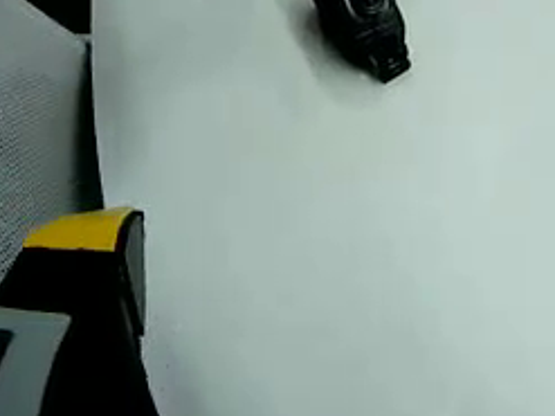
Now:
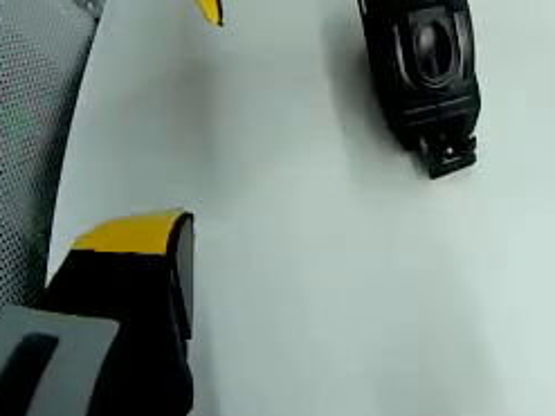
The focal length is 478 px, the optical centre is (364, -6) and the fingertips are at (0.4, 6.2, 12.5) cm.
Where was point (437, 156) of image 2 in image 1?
[383, 65]
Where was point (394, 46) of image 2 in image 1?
out of view
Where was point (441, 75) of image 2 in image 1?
[375, 4]
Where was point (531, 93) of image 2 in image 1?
[451, 22]
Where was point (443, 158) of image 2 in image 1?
[387, 66]
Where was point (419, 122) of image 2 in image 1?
[365, 42]
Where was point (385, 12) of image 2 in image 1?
out of view
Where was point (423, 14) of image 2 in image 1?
out of view
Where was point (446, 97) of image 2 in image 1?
[380, 22]
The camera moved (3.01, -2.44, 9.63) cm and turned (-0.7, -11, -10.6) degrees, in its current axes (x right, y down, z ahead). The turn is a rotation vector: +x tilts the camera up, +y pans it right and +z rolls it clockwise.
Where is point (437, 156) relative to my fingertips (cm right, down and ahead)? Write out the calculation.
In image 1: (383, 65)
Lens distortion: too large to triangulate
Depth by eye ≈ 20.9 cm
Right of the camera ≈ 3.3 cm
Down from the camera ≈ 7.5 cm
Offset = (right, down, depth) − fingertips = (3.3, 7.5, 20.9) − (0.4, 6.2, 12.5) = (2.9, 1.3, 8.4) cm
Between the fingers? no
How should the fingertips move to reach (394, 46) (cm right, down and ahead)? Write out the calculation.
In image 1: out of view, so can't triangulate
Depth by eye ≈ 20.4 cm
Right of the camera = (x − centre x) × depth ÷ focal length = (394 − 364) × 20.4 ÷ 478 = 1.3 cm
Down from the camera = (y − centre y) × depth ÷ focal length = (46 − (-6)) × 20.4 ÷ 478 = 2.2 cm
Offset = (right, down, depth) − fingertips = (1.3, 2.2, 20.4) − (0.4, 6.2, 12.5) = (0.9, -4.0, 7.9) cm
Between the fingers? no
